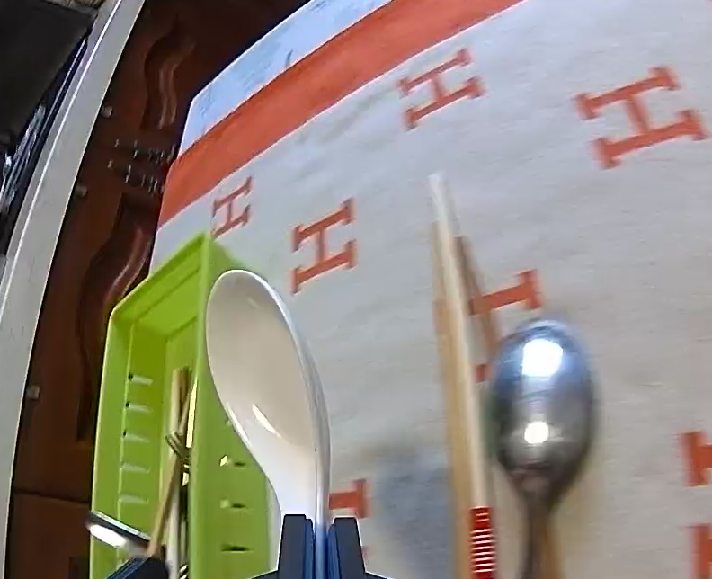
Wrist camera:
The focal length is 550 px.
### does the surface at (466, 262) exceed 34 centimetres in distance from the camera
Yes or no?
no

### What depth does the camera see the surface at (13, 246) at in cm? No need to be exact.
49 centimetres

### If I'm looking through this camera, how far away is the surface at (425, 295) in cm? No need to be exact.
23 centimetres

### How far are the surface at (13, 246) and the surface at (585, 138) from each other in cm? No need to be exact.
52 centimetres

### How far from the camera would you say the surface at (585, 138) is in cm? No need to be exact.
21 centimetres

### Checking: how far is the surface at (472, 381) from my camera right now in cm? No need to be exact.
20 centimetres

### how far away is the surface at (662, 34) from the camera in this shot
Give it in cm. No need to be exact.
20 centimetres

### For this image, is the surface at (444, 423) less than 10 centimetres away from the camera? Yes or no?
no

